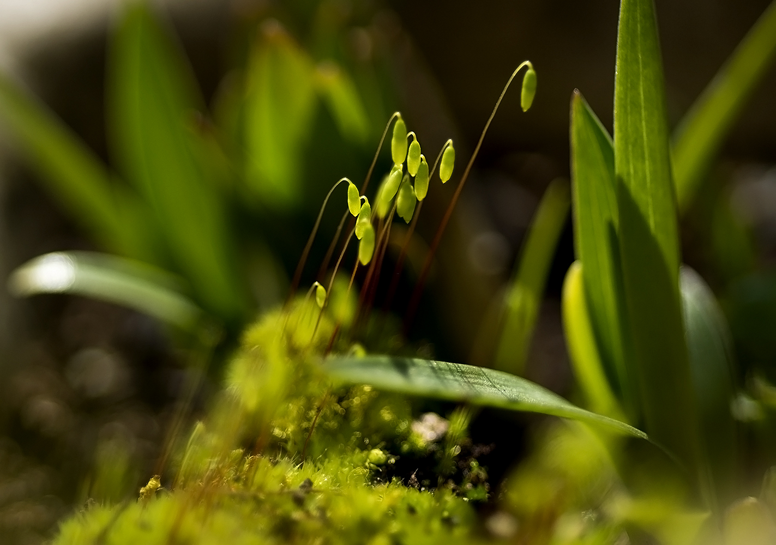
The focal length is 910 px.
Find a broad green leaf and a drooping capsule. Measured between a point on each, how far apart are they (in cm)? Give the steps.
Broad green leaf: at (463, 386), depth ≈ 5.7 cm
Drooping capsule: at (405, 200), depth ≈ 6.2 cm
Gap across the image ≈ 1.3 cm
Depth gap = 6.2 - 5.7 = 0.5 cm
Total distance = sqrt(gap across the image^2 + depth gap^2) = sqrt(1.3^2 + 0.5^2) = 1.4 cm
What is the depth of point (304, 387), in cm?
7.0
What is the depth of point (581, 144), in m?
0.074
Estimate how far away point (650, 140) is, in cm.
7.0
